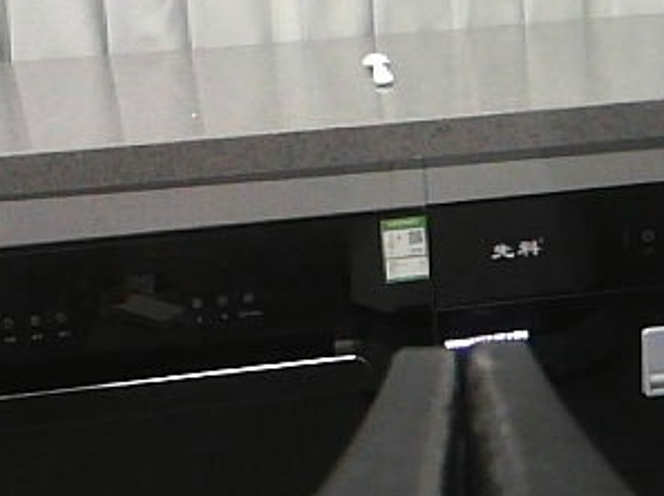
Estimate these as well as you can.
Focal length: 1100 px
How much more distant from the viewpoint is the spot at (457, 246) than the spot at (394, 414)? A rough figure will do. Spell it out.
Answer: nine hundred forty-five millimetres
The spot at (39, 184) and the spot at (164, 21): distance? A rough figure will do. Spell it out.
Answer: six hundred fifty-three millimetres
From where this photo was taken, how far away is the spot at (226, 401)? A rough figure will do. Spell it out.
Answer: one thousand one hundred nineteen millimetres
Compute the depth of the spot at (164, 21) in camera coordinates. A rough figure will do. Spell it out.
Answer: one thousand six hundred fifty millimetres
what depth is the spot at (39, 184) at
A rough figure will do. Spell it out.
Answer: one thousand fifty-nine millimetres
